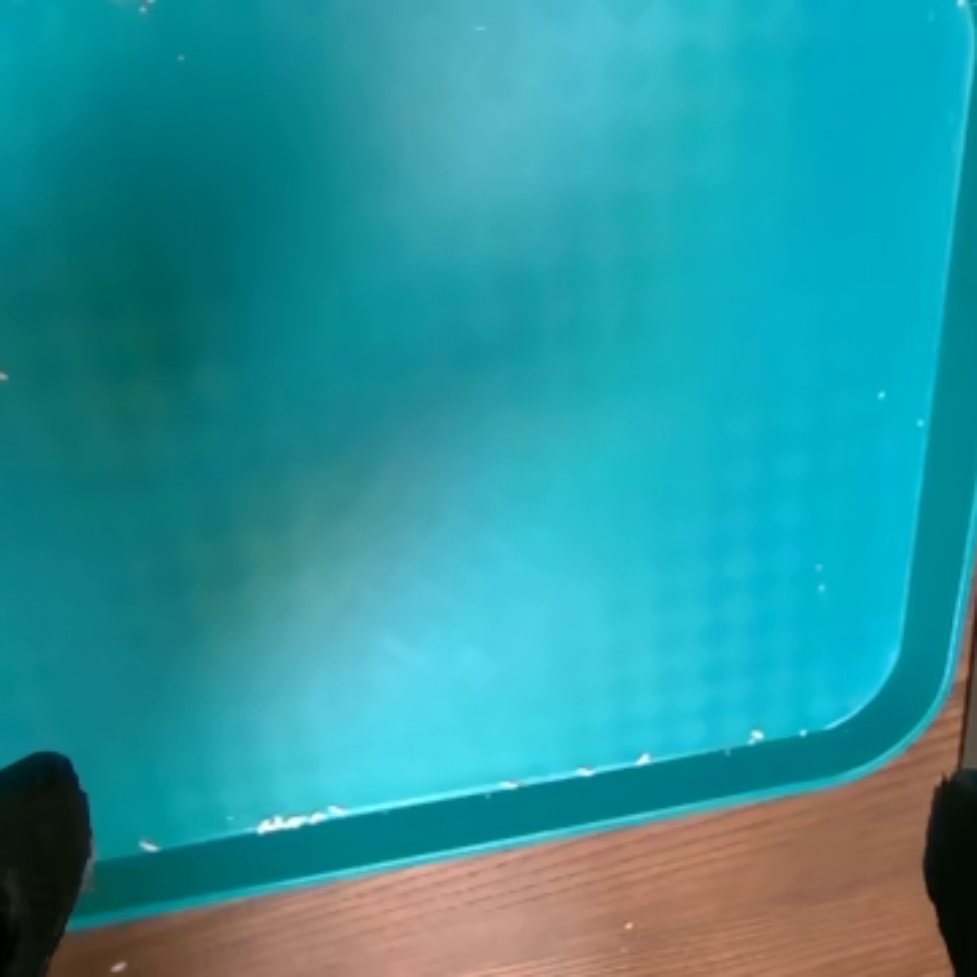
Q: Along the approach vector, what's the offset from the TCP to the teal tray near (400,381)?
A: Estimated 0.178 meters.
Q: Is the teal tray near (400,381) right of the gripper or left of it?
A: Hmm, left.
